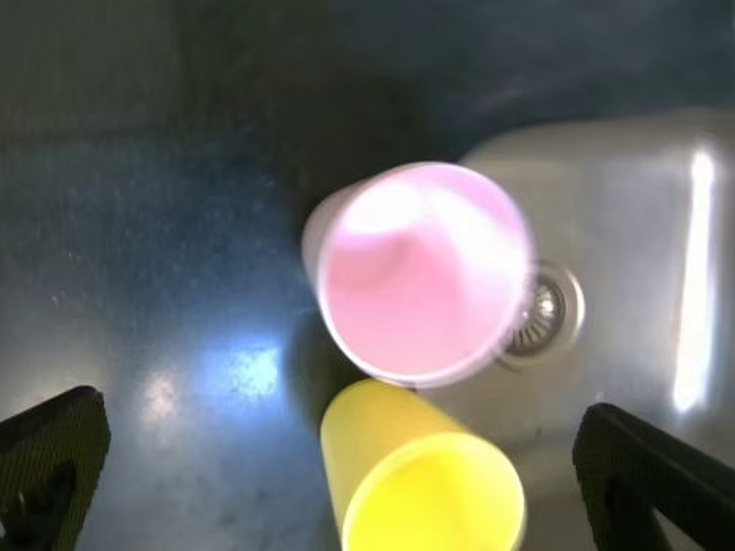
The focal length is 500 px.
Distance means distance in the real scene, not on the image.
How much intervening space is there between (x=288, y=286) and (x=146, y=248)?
70mm

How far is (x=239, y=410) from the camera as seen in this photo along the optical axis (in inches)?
9.66

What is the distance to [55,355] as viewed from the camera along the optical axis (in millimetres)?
210

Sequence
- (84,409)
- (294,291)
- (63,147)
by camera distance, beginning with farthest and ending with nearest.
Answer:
(294,291) > (63,147) > (84,409)

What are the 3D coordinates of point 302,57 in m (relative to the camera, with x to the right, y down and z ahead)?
(-0.031, -0.104, 0.233)

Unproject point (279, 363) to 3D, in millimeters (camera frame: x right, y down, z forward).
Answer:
(-45, 45, 250)

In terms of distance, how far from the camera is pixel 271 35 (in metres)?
0.226

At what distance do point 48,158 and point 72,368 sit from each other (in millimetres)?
94

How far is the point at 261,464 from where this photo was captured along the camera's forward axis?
9.99 inches

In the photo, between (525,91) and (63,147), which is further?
(525,91)

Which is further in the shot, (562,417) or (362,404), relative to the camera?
(562,417)

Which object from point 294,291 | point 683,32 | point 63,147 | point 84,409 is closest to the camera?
point 84,409

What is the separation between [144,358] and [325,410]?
0.317ft

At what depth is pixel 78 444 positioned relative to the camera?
84mm

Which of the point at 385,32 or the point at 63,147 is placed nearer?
the point at 63,147

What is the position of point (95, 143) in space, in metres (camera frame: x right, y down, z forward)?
(-0.118, -0.058, 0.204)

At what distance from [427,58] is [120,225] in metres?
0.174

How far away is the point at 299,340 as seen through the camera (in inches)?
9.94

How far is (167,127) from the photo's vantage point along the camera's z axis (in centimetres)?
21.5

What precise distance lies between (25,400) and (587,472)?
22.5 centimetres

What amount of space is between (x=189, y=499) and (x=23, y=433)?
198 mm

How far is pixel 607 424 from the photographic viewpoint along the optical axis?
9.4 cm

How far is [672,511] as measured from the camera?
0.075 m
